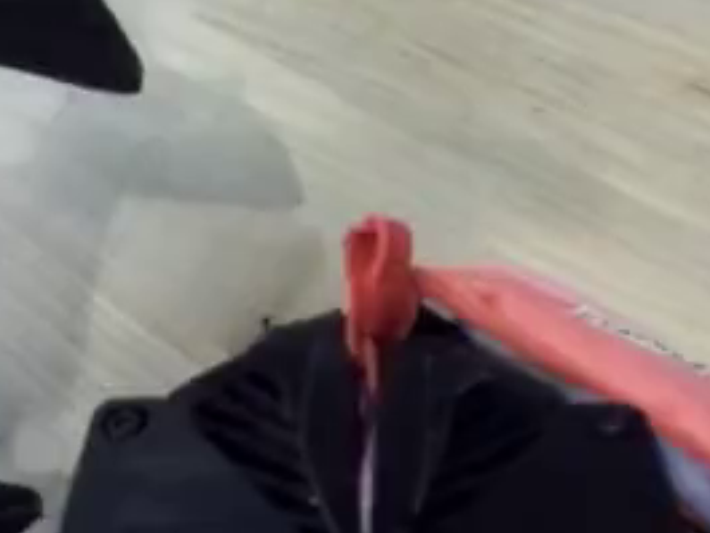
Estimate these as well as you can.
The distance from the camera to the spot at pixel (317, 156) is 32.3 cm.
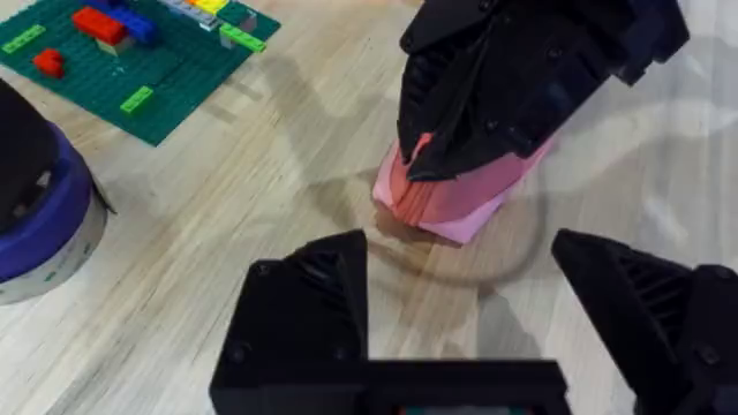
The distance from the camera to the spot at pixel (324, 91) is 34.3 cm.
